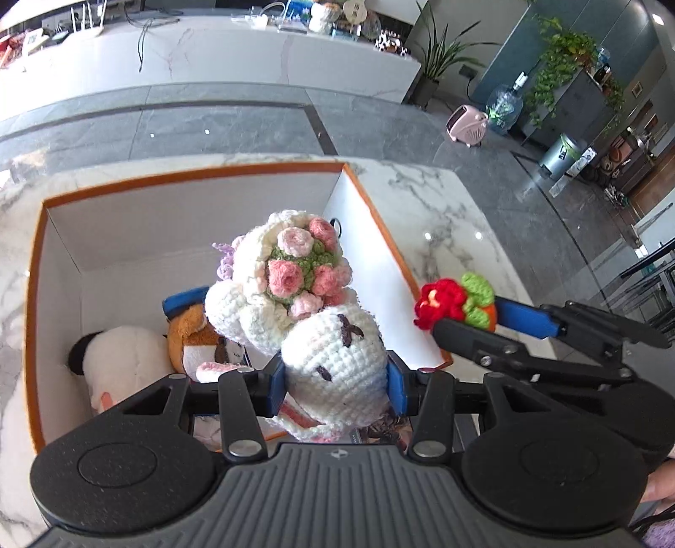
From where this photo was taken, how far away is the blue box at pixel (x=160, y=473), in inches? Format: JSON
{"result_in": null}
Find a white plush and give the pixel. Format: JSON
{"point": [122, 362]}
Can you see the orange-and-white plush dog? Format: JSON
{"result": true}
